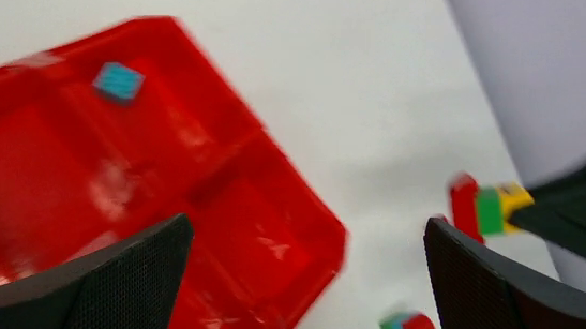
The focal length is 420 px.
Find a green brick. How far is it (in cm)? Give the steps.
Pixel: (489, 208)
Opposite edges: (486, 187), (493, 234)
Size in the image = sqrt((493 - 486)**2 + (234 - 187)**2) = 48 px
Real size ~ 3.8 cm
Depth = focal length * real size / size in the image = 420 * 3.8 / 48 = 33.2 cm
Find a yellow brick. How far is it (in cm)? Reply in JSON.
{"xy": [514, 196], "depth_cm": 32.7}
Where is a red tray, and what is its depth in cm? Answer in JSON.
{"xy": [84, 169], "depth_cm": 38.0}
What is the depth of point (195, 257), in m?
0.353
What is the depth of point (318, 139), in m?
0.549
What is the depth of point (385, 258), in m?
0.548
